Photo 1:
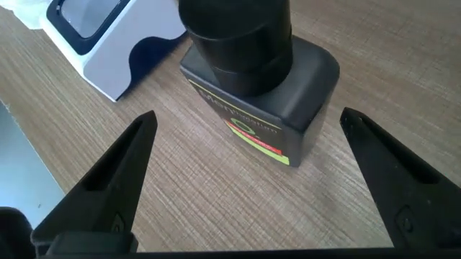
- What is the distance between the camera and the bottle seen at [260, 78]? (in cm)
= 9
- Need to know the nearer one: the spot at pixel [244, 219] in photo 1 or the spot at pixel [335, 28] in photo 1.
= spot at pixel [244, 219] in photo 1
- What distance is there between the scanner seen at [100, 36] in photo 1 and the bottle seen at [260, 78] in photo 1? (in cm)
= 18
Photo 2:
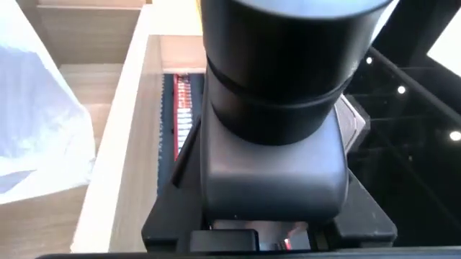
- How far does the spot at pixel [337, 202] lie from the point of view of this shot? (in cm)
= 7
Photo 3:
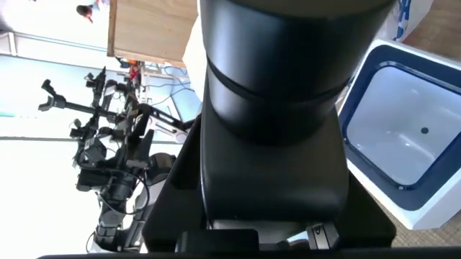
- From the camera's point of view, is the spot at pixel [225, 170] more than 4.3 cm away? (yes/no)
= yes
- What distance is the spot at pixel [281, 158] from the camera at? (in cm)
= 7
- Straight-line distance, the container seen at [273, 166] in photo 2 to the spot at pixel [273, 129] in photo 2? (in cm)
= 1
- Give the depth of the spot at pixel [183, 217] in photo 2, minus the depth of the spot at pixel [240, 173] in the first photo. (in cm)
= -12
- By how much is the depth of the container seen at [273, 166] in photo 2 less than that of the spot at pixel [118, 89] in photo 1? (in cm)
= 17
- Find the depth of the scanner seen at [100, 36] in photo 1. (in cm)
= 20
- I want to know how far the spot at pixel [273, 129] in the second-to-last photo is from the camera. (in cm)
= 6
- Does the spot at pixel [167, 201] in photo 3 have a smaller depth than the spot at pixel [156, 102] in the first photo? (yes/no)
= yes
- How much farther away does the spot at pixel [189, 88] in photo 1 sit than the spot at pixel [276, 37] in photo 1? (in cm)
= 16
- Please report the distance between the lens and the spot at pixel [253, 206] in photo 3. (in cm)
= 6
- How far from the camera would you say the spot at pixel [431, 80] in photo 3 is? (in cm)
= 15
